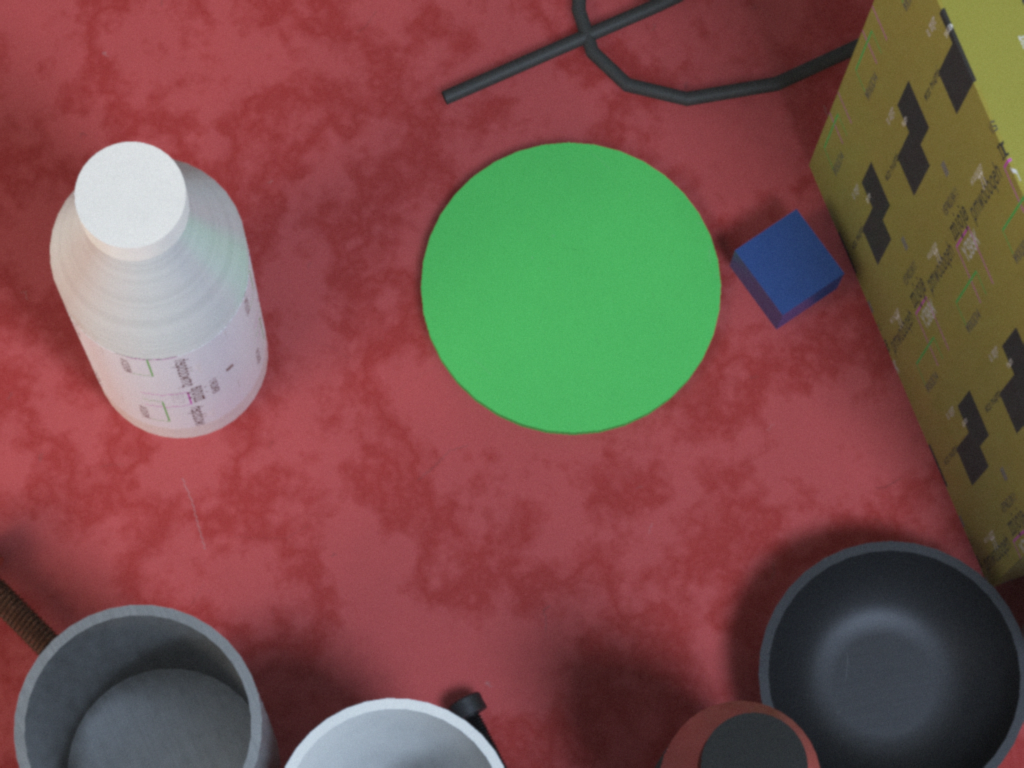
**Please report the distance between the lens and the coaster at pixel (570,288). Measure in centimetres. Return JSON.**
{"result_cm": 103}

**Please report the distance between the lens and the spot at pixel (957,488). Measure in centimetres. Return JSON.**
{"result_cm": 100}

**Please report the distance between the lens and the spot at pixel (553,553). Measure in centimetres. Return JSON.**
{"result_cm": 101}

